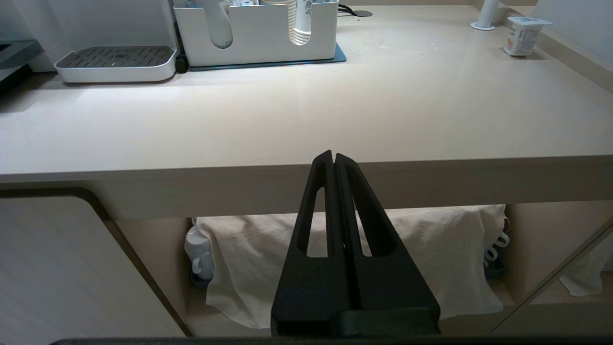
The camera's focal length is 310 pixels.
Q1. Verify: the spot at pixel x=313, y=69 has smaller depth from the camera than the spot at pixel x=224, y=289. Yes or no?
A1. Yes.

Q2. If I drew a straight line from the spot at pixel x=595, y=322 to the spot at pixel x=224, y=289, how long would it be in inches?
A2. 39.8

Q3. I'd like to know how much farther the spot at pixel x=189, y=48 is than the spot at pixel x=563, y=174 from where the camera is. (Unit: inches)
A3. 5.1

